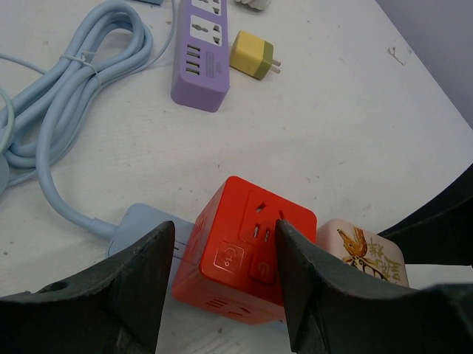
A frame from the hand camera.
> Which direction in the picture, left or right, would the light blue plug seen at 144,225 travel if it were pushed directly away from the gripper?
Left.
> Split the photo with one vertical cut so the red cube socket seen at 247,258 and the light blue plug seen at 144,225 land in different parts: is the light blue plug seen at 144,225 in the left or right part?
Left.
